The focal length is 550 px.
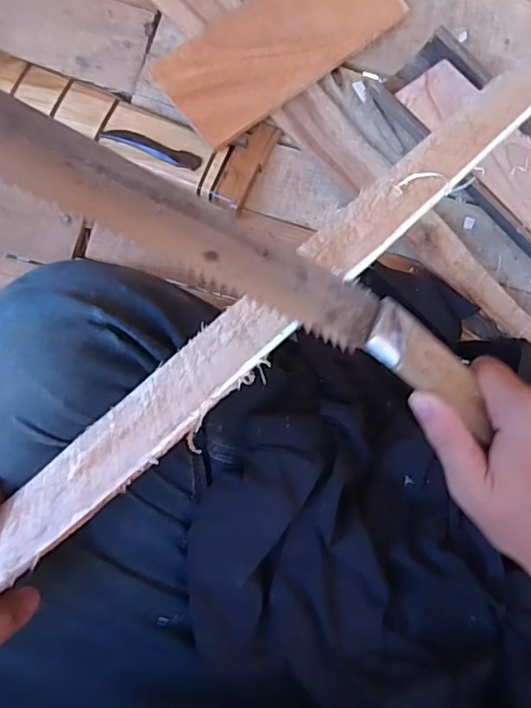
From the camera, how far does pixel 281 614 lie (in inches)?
13.71

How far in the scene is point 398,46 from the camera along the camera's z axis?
50.2cm

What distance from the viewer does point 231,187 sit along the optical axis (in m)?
0.492

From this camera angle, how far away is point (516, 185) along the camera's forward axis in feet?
1.515

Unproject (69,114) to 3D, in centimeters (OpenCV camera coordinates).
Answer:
(-17.7, -22.0, 49.6)

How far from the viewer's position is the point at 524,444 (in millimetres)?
257

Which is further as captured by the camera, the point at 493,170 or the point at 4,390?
the point at 493,170

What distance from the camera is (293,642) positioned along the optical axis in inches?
13.71

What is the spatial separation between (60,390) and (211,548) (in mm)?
121

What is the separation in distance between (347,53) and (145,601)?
1.539ft

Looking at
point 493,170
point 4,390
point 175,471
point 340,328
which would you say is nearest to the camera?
point 340,328

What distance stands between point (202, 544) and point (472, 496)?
0.152 meters

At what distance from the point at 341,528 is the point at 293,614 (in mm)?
58

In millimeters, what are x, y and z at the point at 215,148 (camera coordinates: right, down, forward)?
(-45, -190, 490)

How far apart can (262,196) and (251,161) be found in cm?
3.8

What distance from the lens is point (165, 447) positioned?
266 millimetres

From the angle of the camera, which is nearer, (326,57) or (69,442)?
(69,442)

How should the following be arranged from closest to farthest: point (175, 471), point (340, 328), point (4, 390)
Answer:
1. point (340, 328)
2. point (4, 390)
3. point (175, 471)

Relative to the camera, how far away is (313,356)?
1.266 feet

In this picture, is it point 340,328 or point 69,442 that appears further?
point 69,442

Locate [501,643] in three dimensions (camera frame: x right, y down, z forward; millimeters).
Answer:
(146, 174, 354)

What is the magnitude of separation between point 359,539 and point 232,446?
0.093 meters

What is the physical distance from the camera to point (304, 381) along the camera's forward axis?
36.4cm
